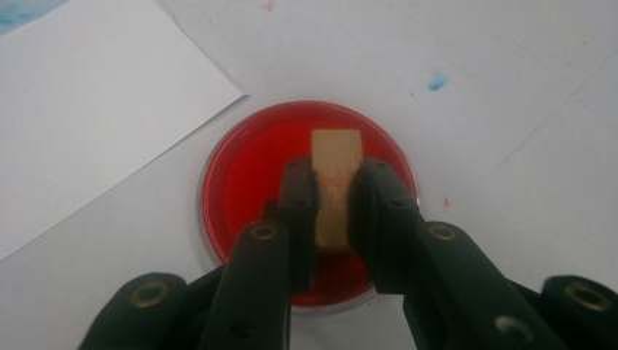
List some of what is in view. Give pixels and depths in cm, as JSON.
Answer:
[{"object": "small tan wooden block", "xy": [335, 171], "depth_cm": 9.6}]

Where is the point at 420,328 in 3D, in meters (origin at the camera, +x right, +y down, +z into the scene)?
(0.024, 0.033, 0.068)

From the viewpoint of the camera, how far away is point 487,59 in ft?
0.520

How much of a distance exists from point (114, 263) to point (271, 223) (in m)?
0.076

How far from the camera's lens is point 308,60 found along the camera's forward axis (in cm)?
15.4

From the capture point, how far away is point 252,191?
0.114m

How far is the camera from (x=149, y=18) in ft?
0.525

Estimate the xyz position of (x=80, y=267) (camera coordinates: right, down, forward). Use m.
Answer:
(-0.082, 0.033, 0.113)

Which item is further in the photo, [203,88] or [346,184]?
[203,88]

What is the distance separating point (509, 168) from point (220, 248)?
0.402 feet

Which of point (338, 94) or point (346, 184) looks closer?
point (346, 184)

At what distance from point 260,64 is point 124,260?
101 mm

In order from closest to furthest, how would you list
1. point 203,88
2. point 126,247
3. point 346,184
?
point 346,184 → point 126,247 → point 203,88

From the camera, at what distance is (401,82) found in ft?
0.495

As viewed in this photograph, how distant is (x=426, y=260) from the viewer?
2.57 inches

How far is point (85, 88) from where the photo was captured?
5.60 inches

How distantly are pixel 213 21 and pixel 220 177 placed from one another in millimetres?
94

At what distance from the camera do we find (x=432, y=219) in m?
0.125
